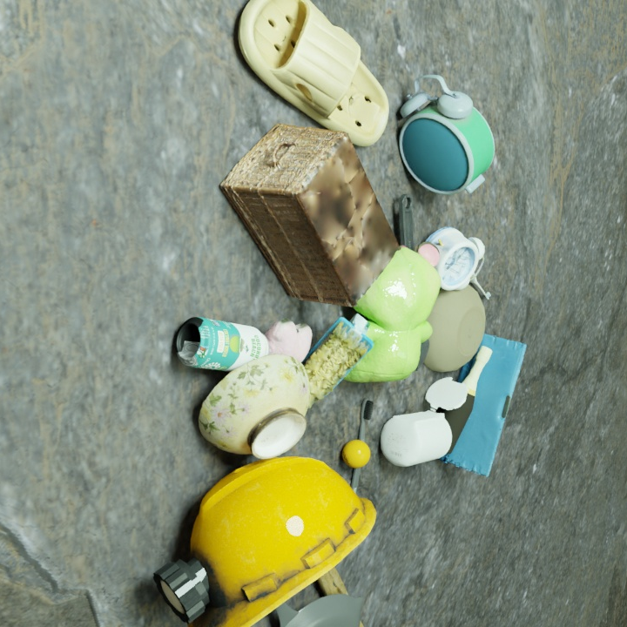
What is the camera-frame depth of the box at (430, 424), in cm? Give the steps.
Edge pixels: (384, 456), (467, 388)
Physical size parallel to the image plane ≈ 16.7 cm
Size in pixels = √((467 - 384)² + (456 - 388)²) = 107 px
Focal length ≈ 800 px
Depth = focal length × physical size / size in pixels = 800 × 16.7 / 107 = 124.9 cm
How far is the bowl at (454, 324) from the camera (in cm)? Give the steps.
Edge pixels: (459, 290), (451, 371)
Physical size parallel to the image plane ≈ 13.1 cm
Size in pixels = √((459 - 451)² + (371 - 290)²) = 81 px
Depth = focal length × physical size / size in pixels = 800 × 13.1 / 81 = 129.4 cm
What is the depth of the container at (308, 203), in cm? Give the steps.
Edge pixels: (265, 134), (365, 291)
Physical size parallel to the image plane ≈ 21.7 cm
Size in pixels = √((365 - 265)² + (291 - 134)²) = 186 px
Depth = focal length × physical size / size in pixels = 800 × 21.7 / 186 = 93.3 cm
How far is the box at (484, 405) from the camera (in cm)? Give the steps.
Edge pixels: (499, 337), (460, 468)
Physical size parallel to the image plane ≈ 23.2 cm
Size in pixels = √((499 - 460)² + (468 - 337)²) = 137 px
Depth = focal length × physical size / size in pixels = 800 × 23.2 / 137 = 135.5 cm
